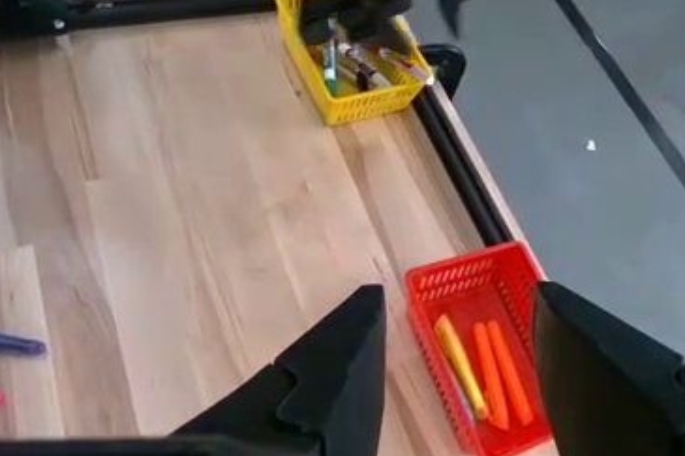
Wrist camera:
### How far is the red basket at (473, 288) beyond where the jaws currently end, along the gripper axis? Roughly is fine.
approx. 38 cm

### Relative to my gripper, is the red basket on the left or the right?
right

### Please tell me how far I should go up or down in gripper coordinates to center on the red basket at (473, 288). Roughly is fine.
down by 20 cm

